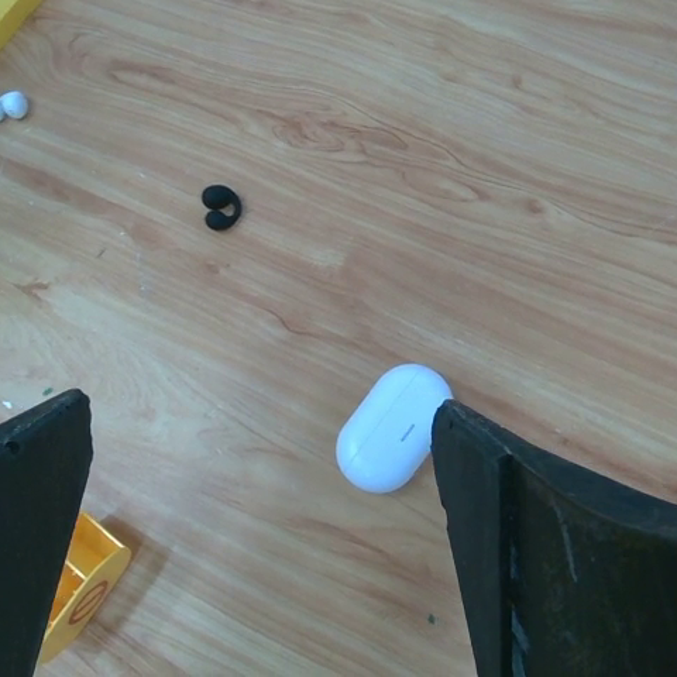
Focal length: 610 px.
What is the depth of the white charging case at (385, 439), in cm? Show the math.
Real size ≈ 6.7 cm
Edges: (352, 484), (436, 372)
Size in pixels = √((436 − 352)² + (484 − 372)²) = 140 px
Depth = focal length × real size / size in pixels = 610 × 6.7 / 140 = 29.2 cm
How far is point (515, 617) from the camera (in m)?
0.10
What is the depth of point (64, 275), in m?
0.36
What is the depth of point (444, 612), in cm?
27.9
